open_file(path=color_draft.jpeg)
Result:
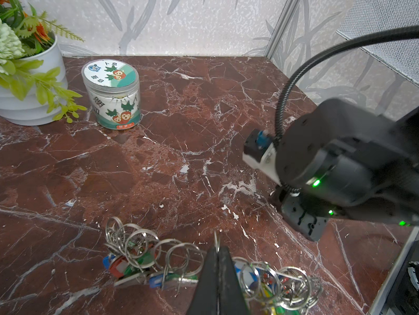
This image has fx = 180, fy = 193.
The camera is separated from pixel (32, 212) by 9.7 inches.
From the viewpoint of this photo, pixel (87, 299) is 8.3 inches away.
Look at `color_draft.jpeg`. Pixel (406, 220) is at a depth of 5.1 inches.
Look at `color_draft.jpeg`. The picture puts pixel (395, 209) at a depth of 5.2 inches.
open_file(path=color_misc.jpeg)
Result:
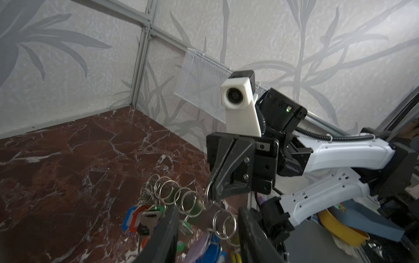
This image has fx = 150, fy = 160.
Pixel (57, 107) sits 20.1 inches from the camera.
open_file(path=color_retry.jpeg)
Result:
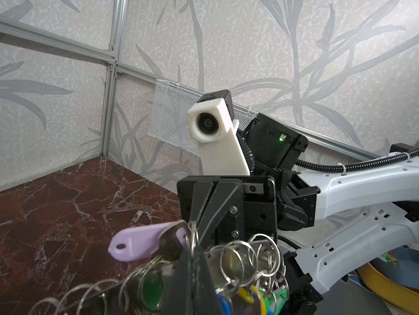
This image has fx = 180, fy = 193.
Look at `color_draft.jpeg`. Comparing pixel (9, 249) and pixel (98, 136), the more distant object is pixel (98, 136).
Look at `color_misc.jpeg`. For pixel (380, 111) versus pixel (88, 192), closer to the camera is pixel (88, 192).
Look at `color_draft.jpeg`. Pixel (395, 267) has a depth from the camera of 12.8 inches.
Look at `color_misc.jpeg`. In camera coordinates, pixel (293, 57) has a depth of 22.2 inches.
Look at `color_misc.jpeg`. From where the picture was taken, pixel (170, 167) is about 22.0 inches away.
